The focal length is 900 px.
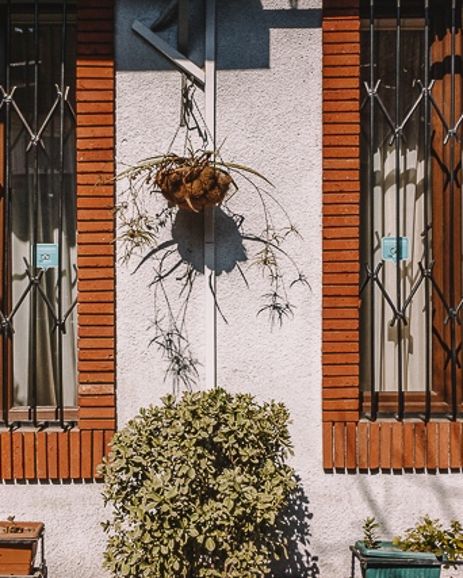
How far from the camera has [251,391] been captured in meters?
4.86

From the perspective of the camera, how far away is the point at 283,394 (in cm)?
487

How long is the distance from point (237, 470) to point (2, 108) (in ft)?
8.24

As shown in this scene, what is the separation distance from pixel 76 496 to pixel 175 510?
35.3 inches

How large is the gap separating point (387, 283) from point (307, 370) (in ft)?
2.47

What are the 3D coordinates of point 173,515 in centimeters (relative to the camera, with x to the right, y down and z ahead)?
(-26, 104, 406)

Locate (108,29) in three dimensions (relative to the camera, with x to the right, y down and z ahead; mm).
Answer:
(-664, -1404, 4915)

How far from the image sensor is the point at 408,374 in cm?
522

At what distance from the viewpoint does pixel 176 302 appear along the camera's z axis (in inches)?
192

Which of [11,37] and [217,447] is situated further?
[11,37]

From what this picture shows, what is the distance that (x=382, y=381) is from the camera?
204 inches

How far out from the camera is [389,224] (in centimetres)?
523

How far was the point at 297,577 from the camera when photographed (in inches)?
189

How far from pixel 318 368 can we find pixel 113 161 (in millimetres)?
1583

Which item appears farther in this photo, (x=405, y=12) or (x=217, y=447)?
(x=405, y=12)

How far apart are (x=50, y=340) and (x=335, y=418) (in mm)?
1675

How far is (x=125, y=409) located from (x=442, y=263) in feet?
6.53

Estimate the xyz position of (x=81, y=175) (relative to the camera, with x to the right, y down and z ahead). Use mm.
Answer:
(-811, -614, 4874)

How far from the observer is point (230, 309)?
192 inches

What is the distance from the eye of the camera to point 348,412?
483 centimetres
